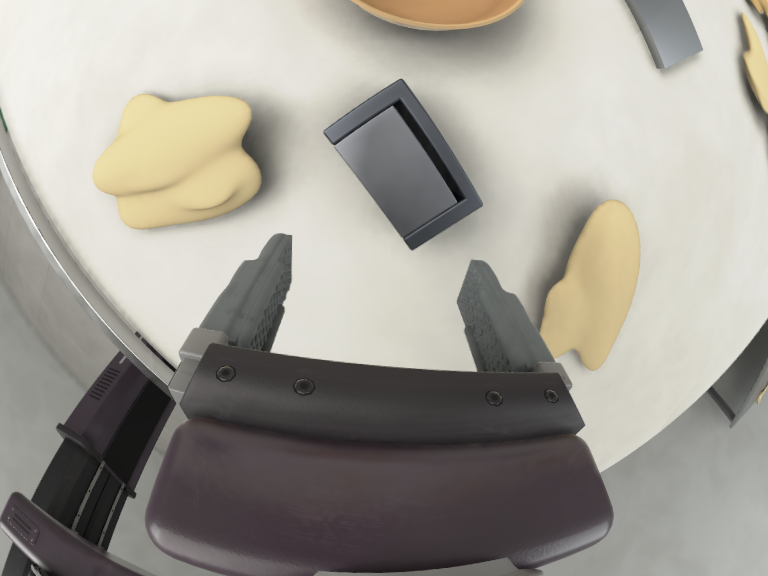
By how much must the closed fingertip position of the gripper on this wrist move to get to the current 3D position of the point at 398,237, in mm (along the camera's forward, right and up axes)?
(103, 15, 34)

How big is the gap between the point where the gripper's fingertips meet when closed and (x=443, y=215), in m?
0.07

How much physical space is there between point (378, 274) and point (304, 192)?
9.8 centimetres

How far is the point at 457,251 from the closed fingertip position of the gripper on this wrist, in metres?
0.13

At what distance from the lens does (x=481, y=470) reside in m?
0.05

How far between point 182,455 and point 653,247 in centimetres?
44.5

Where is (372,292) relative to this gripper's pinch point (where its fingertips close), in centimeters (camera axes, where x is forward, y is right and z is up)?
(12.8, -0.9, -1.4)

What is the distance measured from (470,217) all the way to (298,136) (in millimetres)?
160

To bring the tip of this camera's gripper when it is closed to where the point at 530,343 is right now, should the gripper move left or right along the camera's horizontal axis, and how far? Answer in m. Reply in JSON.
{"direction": "right", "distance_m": 0.055}

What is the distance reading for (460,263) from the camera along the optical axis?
0.27 m

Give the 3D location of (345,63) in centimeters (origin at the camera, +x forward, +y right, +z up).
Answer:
(18.5, -3.0, 17.3)

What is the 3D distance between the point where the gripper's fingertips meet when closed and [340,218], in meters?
0.11

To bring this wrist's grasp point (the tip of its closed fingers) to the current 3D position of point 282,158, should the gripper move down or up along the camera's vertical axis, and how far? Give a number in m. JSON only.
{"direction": "up", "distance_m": 0.096}

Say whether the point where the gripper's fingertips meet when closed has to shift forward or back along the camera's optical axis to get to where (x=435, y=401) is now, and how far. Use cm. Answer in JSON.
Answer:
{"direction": "back", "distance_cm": 9.2}

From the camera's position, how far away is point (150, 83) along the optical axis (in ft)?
0.55

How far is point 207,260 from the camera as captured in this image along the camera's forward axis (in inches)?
10.12

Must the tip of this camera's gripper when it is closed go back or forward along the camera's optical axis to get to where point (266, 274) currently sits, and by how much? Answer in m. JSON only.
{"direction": "back", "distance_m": 0.045}

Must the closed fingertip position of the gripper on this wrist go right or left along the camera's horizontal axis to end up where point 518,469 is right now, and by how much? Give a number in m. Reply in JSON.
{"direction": "right", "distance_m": 0.029}

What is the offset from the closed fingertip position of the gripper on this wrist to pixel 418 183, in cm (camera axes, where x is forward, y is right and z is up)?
(2.9, 2.4, 5.7)

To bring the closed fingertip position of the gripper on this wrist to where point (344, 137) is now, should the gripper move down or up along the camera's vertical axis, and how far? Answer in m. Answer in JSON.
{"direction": "up", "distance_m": 0.083}
